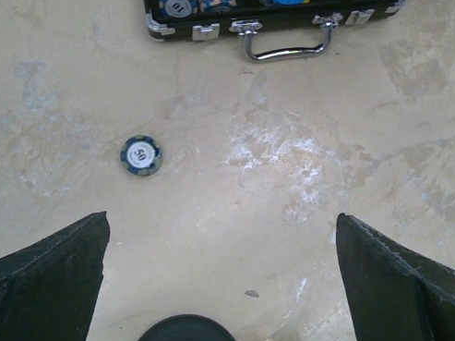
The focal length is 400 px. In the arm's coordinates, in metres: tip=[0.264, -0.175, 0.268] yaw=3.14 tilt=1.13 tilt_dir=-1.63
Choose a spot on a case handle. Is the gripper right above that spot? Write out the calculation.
Case handle: pixel (246, 28)
Where the gripper would land: (197, 252)
Offset right in the picture ≈ 0.043 m
Offset up in the picture ≈ 0.231 m
Picture right, in the arm's axes = (cos(yaw), sin(yaw)) = (cos(3.14), sin(3.14)) = (-1.000, 0.002)
Picture up, in the arm's axes = (-sin(yaw), cos(yaw)) = (-0.002, -1.000)
Move = offset right × picture right + offset up × picture up = 0.043 × (-1.000, 0.002) + 0.231 × (-0.002, -1.000) = (-0.043, -0.231) m
New position = tip + move = (0.264, -0.175) + (-0.043, -0.231) = (0.221, -0.406) m
Distance to move = √((-0.043)² + (-0.231)²) = 0.235 m
Lined up (within 0.02 m)? 0.235 ≥ 0.02, so no
